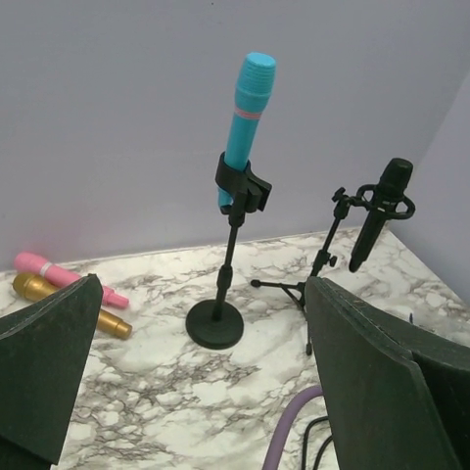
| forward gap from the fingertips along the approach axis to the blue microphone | 0.35 metres |
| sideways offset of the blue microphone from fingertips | right: 0.05 metres |
